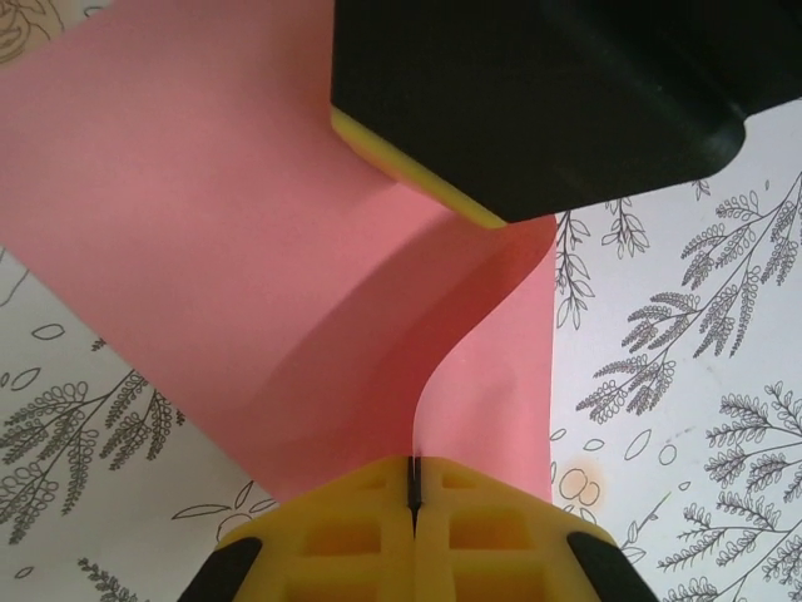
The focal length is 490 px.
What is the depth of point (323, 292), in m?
0.113
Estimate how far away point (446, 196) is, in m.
0.083
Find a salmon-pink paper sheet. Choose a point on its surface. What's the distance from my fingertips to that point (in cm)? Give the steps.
Where the fingertips would meet: pixel (414, 480), depth: about 9.4 cm
Salmon-pink paper sheet: pixel (282, 287), depth: about 11.1 cm
Ahead = object depth - fingertip depth = 11.1 - 9.4 = 1.7 cm
Right of the fingertips: about -3.0 cm
Down from the fingertips: about -3.7 cm
Total distance = sqrt(ahead^2 + right^2 + down^2) = sqrt(1.7^2 + (-3.0)^2 + (-3.7)^2) = 5.1 cm
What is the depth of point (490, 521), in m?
0.071
